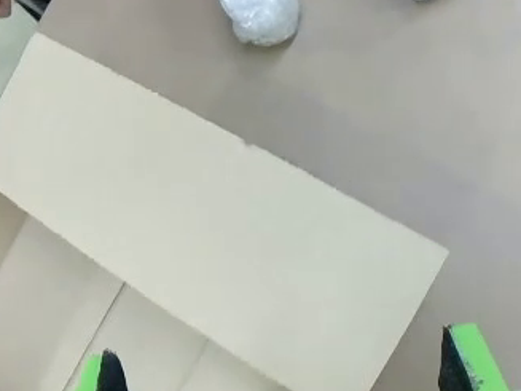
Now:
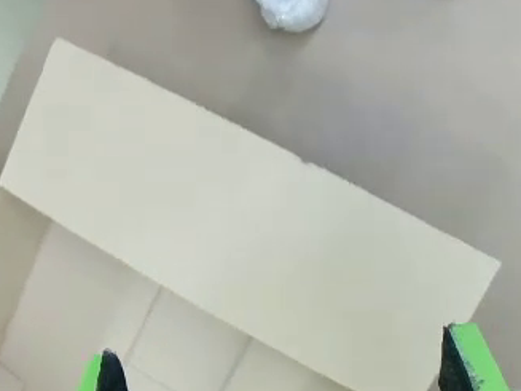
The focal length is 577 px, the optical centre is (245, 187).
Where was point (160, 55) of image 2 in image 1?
[139, 70]
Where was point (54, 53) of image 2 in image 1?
[33, 44]
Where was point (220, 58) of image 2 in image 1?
[194, 73]
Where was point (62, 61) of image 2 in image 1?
[40, 51]
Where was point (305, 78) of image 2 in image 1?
[273, 93]
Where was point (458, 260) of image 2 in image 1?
[402, 246]
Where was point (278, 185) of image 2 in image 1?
[220, 166]
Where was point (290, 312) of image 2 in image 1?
[226, 297]
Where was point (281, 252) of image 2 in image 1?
[220, 234]
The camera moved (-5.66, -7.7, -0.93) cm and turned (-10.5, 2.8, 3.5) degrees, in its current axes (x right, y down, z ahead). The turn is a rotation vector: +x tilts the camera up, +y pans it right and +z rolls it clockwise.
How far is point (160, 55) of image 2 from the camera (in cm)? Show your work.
Same point in image 1: (139, 70)
Lens distortion: small
With the camera's turn undone = (139, 70) rotated by (10.5, -2.8, -3.5) degrees = (92, -39)
Shift in y = -39 − 55 = -94 px
Pixels from centre = -39 − 187 = -226 px
Depth = (focal length × move down − pixels from centre × move ahead) ÷ shift = (577 × (-7.7) − (-226) × (-0.93)) ÷ (-94) = (-4442.9 − 210.18) ÷ (-94) = -4653.08 ÷ (-94) = 49.5 cm
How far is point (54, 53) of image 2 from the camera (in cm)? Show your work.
Same point in image 1: (33, 44)
Lens distortion: too large to triangulate
Depth by eye ≈ 39.4 cm
